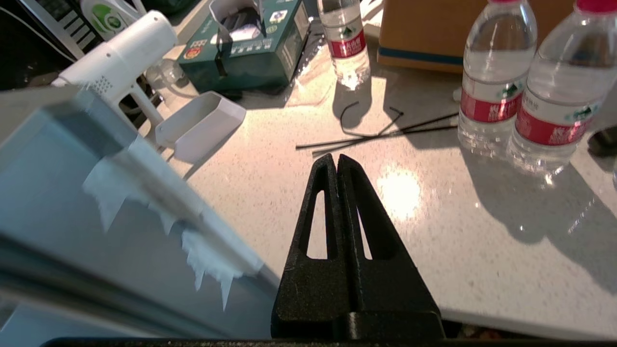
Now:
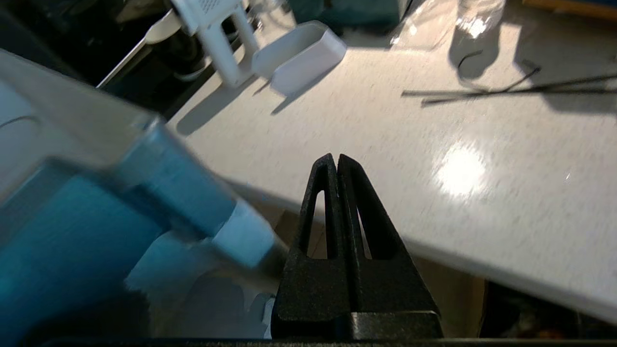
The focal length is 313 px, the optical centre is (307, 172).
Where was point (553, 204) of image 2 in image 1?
[422, 230]
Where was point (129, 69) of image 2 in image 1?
hidden
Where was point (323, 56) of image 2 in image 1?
[223, 121]
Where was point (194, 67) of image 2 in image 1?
hidden
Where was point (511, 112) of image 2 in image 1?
[385, 153]
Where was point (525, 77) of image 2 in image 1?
[393, 121]
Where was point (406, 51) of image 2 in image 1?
[297, 108]
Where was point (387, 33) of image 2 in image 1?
[279, 93]
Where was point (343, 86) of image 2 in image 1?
[245, 146]
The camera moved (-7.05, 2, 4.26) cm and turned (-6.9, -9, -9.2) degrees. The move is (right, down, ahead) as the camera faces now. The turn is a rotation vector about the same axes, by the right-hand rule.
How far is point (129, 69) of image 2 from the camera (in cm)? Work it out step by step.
In image 1: hidden, so can't triangulate
Depth ≈ 75.9 cm
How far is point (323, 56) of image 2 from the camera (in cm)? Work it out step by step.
In image 1: (223, 121)
Lens distortion: small
Without the rotation = (223, 121) rotated by (6.9, 9, 9.2) degrees = (284, 74)
Parallax in x = 284 − 323 = -39 px
Pixels from centre = 284 − 307 = -23 px
Depth = (focal length × move right − pixels from centre × move ahead) ÷ parallax = (313 × (-7.05) − (-23) × 4.26) ÷ (-39) = (-2206.65 − (-97.98)) ÷ (-39) = -2108.67 ÷ (-39) = 54.1 cm
